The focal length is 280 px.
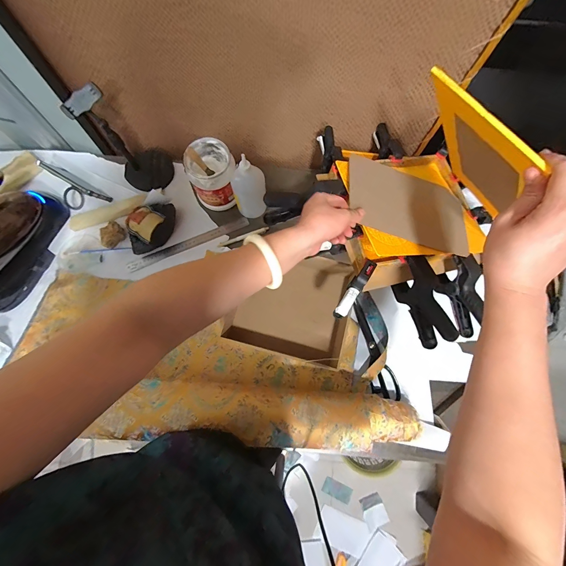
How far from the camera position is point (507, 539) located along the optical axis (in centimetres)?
21.4

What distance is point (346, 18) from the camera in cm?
44.6

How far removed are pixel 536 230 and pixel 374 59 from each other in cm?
43.9

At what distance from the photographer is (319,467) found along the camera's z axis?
1247mm

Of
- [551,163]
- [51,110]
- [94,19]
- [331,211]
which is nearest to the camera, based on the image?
[551,163]

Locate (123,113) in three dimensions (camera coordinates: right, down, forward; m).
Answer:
(-0.393, -0.417, 0.687)

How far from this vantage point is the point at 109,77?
60.1 cm

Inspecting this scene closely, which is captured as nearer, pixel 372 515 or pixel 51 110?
pixel 51 110

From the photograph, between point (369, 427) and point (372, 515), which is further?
point (372, 515)

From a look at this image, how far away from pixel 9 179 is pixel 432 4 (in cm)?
90.9

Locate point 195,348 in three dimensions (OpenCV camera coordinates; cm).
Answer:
(-20.5, 15.3, 65.4)

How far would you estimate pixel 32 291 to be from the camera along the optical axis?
0.66 m

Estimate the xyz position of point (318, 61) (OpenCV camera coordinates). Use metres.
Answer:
(0.067, -0.414, 0.519)

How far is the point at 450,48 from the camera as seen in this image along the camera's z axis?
0.46m

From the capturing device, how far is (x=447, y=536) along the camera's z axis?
0.789 ft

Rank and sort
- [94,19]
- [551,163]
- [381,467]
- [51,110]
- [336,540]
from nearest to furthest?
1. [551,163]
2. [94,19]
3. [51,110]
4. [381,467]
5. [336,540]

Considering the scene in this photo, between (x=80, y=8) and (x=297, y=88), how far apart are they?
0.41 m

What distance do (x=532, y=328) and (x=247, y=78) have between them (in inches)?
25.63

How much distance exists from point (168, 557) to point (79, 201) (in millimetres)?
777

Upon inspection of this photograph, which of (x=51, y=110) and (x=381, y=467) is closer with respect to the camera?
(x=51, y=110)

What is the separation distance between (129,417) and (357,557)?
1213 mm

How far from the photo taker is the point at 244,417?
0.53m

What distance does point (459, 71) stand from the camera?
48.8cm
